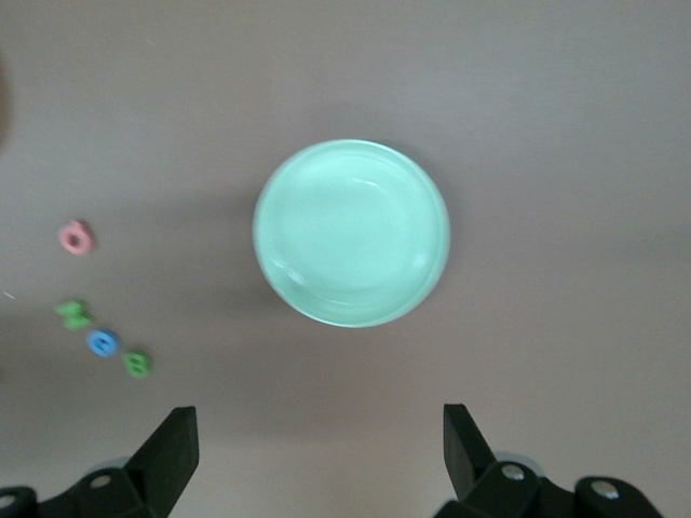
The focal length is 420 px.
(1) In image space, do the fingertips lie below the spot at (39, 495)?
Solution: No.
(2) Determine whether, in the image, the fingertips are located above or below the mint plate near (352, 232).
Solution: The fingertips appear below the mint plate near (352, 232) in the image.
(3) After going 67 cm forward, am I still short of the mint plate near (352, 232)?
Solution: no
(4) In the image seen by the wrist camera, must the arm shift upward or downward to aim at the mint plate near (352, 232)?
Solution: Up, as the camera sees it.
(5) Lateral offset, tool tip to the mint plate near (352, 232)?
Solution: Something like 1.9 cm right.
